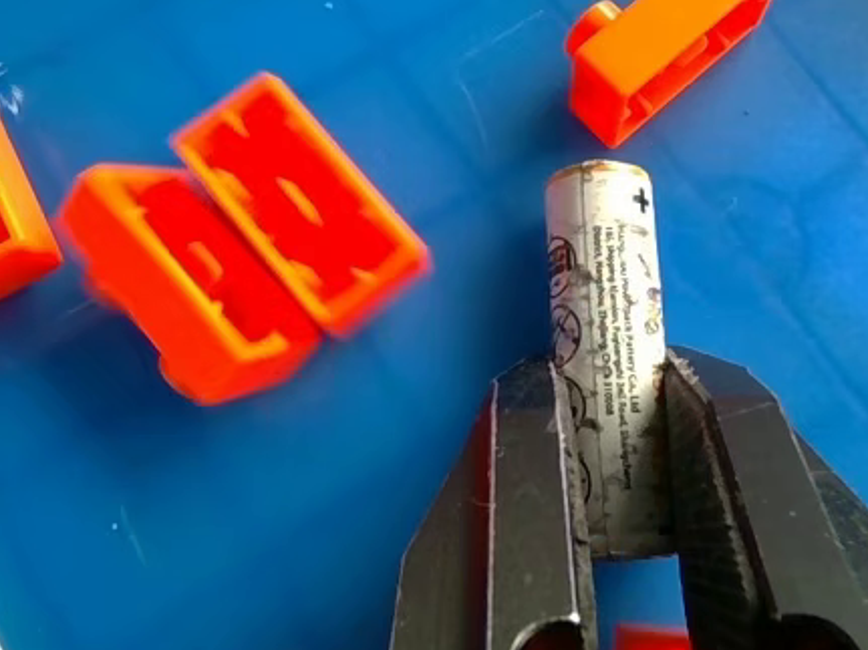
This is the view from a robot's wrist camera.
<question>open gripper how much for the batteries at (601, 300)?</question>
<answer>approx. 1.3cm</answer>
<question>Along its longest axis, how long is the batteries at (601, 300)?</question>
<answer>approx. 4.8cm</answer>
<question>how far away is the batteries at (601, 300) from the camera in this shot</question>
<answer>approx. 9.5cm</answer>
